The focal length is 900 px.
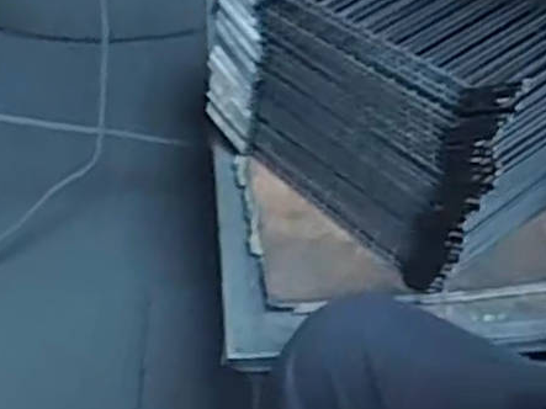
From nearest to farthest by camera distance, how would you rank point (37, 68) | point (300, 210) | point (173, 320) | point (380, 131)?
point (380, 131) → point (300, 210) → point (173, 320) → point (37, 68)

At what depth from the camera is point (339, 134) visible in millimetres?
724

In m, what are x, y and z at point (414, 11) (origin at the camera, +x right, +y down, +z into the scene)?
(0.106, -0.145, 0.684)

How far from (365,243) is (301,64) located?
16.0cm

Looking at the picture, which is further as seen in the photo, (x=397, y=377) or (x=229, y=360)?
(x=229, y=360)

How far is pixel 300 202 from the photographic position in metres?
0.80

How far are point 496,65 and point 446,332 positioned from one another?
0.637 ft

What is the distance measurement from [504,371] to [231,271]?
0.25m

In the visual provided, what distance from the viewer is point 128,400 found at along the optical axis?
1309 mm

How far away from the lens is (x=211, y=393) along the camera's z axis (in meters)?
1.12

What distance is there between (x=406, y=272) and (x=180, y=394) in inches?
18.74

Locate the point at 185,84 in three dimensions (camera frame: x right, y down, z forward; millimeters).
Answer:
(-173, -237, 1769)

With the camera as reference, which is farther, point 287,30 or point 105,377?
point 105,377

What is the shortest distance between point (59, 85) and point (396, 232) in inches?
44.60

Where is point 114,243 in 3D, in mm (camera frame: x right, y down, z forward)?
(-233, 57, 1315)

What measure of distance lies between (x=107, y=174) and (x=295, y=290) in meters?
0.64

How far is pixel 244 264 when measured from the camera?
0.76 m

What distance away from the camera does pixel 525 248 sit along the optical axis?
2.488ft

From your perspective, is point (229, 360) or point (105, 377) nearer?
point (229, 360)

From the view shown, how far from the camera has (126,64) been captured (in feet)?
5.58

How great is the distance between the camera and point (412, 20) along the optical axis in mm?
668

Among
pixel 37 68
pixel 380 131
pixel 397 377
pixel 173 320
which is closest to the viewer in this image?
pixel 397 377

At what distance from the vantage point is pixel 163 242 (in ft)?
4.39
